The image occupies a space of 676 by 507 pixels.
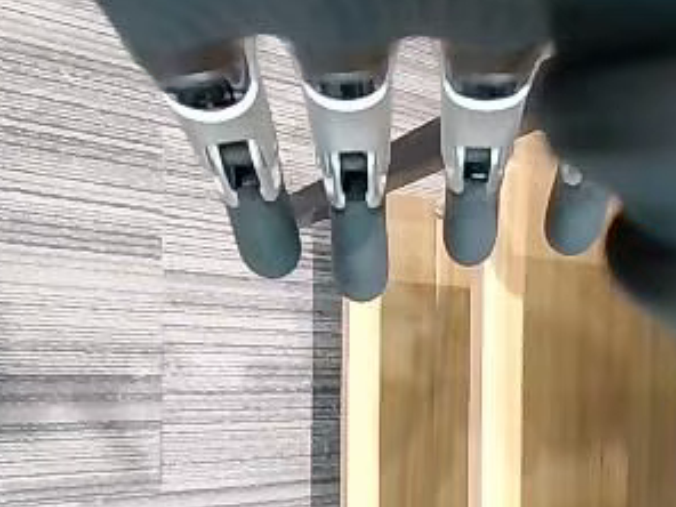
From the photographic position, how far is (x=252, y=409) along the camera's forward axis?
614 millimetres

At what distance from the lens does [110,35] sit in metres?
0.608

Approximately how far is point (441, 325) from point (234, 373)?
19.0cm

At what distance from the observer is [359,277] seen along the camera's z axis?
15.9 cm

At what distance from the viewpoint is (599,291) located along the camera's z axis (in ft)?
1.446

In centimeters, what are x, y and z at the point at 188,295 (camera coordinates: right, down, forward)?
(-12.8, 3.8, 60.4)

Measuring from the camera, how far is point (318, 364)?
65.3cm

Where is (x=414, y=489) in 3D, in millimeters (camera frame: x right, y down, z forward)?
(65, 202, 561)

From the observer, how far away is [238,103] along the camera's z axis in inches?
4.72

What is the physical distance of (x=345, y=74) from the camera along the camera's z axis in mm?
102

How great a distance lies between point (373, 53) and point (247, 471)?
561 millimetres

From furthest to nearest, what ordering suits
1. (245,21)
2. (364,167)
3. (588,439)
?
(588,439), (364,167), (245,21)

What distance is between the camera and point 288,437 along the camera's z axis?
2.059ft

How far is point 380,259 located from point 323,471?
1.718 feet

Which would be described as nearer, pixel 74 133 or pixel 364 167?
pixel 364 167

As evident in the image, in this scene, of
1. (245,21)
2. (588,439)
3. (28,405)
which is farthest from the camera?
(28,405)

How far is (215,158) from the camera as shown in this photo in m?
0.141

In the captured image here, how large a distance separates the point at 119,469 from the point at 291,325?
0.645 ft

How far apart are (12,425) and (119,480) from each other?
9.1cm

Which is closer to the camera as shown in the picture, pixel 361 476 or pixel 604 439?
pixel 604 439

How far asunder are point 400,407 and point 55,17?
0.408 m

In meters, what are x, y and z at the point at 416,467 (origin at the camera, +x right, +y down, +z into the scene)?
(0.067, 0.183, 0.566)
